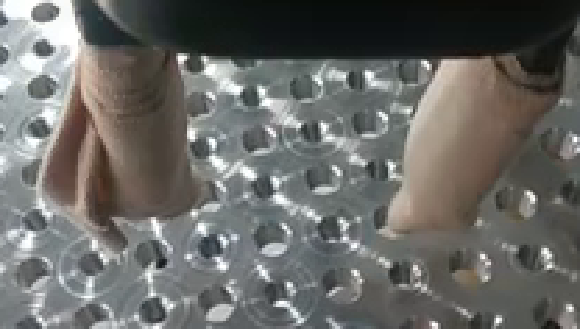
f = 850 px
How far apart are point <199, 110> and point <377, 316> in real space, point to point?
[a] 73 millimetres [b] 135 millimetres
a

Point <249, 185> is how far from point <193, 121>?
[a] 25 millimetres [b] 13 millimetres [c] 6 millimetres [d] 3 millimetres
a

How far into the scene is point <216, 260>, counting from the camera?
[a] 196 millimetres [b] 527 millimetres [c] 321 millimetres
a

